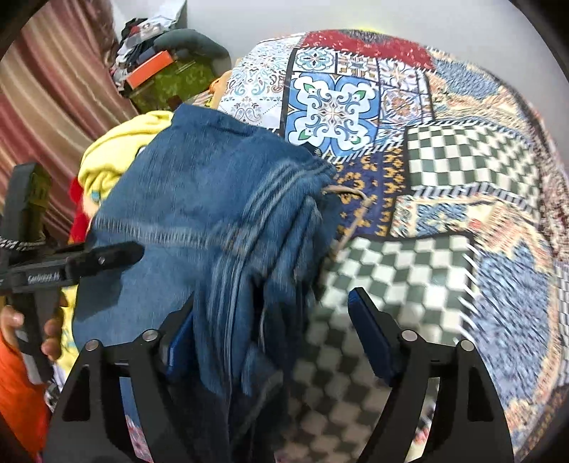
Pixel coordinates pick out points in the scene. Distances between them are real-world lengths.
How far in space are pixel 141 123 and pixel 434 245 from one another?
0.384 m

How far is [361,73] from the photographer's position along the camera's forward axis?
22.9 cm

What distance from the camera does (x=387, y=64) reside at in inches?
8.58

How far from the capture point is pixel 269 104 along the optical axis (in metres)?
0.260

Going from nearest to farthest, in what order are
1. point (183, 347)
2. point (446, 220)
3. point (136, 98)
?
1. point (183, 347)
2. point (446, 220)
3. point (136, 98)

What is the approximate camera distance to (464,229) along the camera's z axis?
0.289 feet

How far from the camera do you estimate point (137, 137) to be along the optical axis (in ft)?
0.809

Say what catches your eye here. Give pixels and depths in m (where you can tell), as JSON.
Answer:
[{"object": "bedspread", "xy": [443, 160], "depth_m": 0.129}, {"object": "jeans", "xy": [199, 213]}, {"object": "striped curtain", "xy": [53, 89]}]

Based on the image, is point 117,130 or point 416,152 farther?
point 117,130

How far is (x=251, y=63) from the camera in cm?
25.2

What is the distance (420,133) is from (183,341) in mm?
232

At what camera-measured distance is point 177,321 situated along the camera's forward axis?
84 mm

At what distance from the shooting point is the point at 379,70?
0.222 metres

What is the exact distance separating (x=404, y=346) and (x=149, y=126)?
377 millimetres

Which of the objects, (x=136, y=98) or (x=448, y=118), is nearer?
(x=448, y=118)

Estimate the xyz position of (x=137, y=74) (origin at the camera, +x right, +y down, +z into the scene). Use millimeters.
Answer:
(-764, -879, 761)

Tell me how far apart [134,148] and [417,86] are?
0.401 meters

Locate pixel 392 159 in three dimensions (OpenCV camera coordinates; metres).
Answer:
(0.104, -0.071, 0.172)
